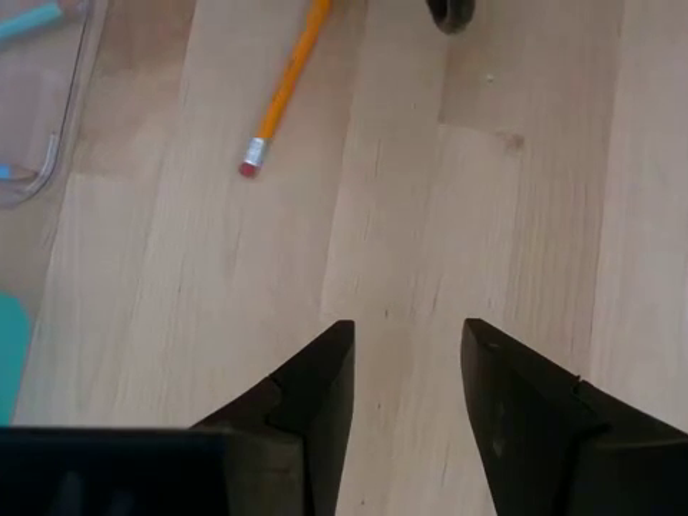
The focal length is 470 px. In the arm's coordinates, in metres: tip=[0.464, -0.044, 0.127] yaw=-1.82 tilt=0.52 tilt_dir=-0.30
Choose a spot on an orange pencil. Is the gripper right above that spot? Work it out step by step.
Orange pencil: at (254, 156)
Where the gripper would land: (383, 343)
Gap right in the picture ≈ -0.067 m
Gap up in the picture ≈ 0.096 m
Picture right, in the arm's axes = (cos(yaw), sin(yaw)) = (cos(-1.82), sin(-1.82)) = (-0.247, -0.969)
Picture up, in the arm's axes = (-sin(yaw), cos(yaw)) = (0.969, -0.247)
Move = gap right * picture right + gap up * picture up = -0.067 * (-0.247, -0.969) + 0.096 * (0.969, -0.247) = (0.110, 0.041) m
Goal = tip + move = (0.464, -0.044) + (0.110, 0.041) = (0.574, -0.003) m
Distance to move = sqrt(0.110^2 + 0.041^2) = 0.117 m
Lined up (within 0.02 m)? 0.117 >= 0.02, so no
